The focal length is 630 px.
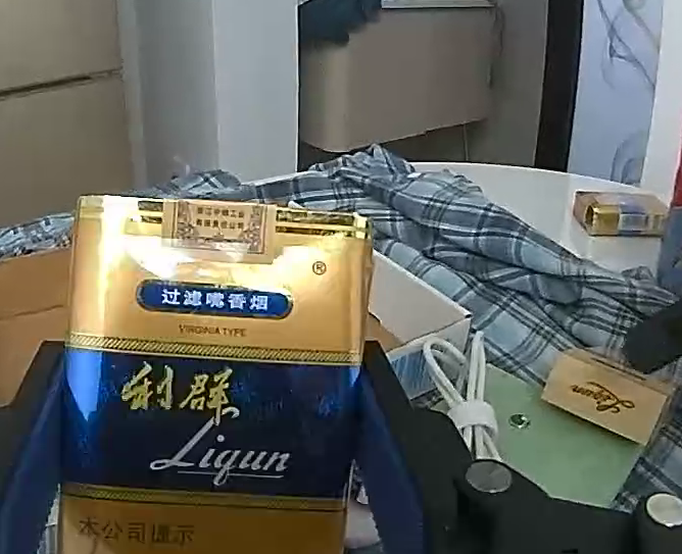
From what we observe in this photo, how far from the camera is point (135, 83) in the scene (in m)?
1.738

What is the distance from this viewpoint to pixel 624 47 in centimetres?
183.8

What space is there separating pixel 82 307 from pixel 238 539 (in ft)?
0.161

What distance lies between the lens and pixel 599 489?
235mm

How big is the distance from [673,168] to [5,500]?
28.70 inches

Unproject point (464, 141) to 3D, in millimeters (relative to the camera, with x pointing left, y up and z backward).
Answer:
(-499, 520, -2422)

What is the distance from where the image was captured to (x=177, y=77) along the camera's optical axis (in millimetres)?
1532

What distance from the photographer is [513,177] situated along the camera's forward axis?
64.6 cm

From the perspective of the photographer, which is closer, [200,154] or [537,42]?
[200,154]

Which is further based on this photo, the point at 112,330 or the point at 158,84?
the point at 158,84

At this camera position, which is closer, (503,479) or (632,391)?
(503,479)

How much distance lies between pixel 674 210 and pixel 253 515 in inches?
16.00

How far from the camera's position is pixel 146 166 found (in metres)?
1.852

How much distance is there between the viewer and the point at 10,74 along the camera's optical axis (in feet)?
3.306

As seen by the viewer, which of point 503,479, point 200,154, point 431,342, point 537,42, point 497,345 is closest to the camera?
point 503,479

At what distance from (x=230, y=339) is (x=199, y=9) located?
1437 millimetres

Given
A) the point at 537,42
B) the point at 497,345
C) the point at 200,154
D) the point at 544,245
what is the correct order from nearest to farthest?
the point at 497,345, the point at 544,245, the point at 200,154, the point at 537,42

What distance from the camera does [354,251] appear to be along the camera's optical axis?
11.2 cm

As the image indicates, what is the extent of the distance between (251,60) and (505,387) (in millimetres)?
1295

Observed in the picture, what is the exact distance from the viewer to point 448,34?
177.4 centimetres

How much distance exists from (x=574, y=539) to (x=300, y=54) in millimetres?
1661

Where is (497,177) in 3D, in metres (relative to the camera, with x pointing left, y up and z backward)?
(-0.168, 0.100, -0.644)

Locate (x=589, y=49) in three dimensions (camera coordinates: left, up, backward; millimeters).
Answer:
(-883, 732, -1936)
